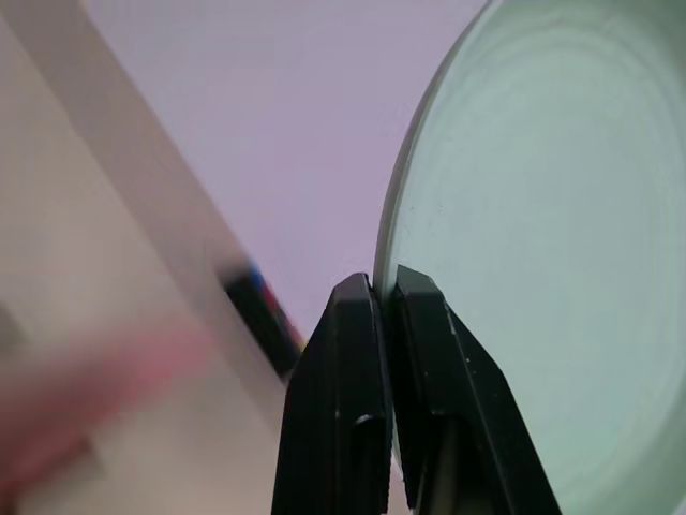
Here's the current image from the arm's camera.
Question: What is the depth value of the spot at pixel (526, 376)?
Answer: 5.2 in

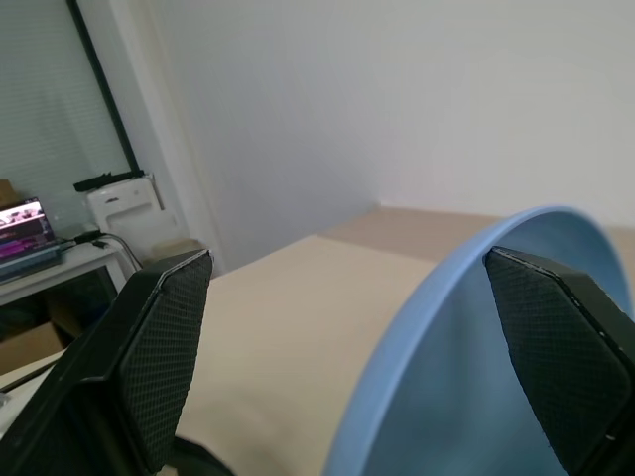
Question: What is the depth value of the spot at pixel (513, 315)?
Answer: 3.5 in

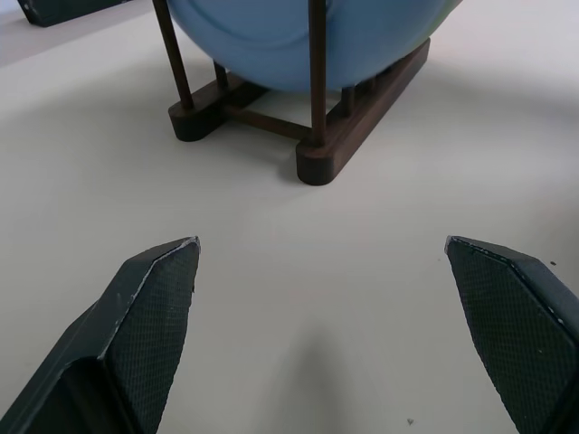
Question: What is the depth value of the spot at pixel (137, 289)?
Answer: 2.6 in

